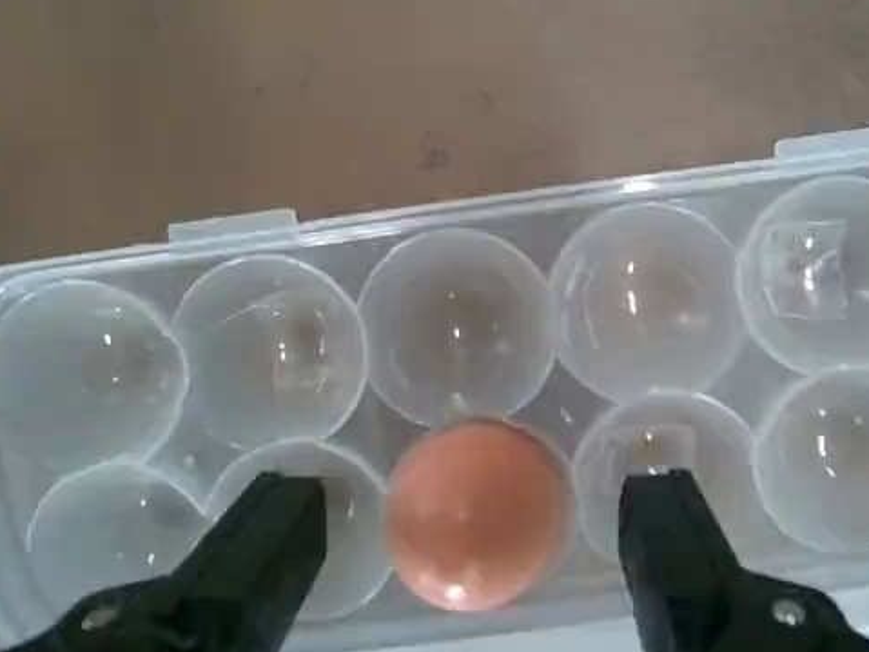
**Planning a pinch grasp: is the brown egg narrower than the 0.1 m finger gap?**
Yes.

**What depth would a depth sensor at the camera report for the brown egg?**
0.159 m.

